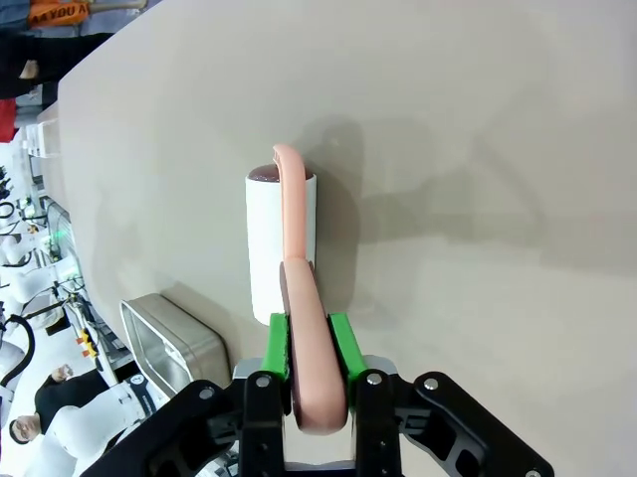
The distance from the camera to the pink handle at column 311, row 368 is 116 millimetres.
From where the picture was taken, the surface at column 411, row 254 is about 210 millimetres away.
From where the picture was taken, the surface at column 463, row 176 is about 177 millimetres away.
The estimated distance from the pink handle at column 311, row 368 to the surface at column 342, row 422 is 21 millimetres.
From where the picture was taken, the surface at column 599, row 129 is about 124 millimetres away.
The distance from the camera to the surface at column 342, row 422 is 108 millimetres.
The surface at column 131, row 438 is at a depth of 77 millimetres.
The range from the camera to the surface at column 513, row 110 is 150 millimetres.
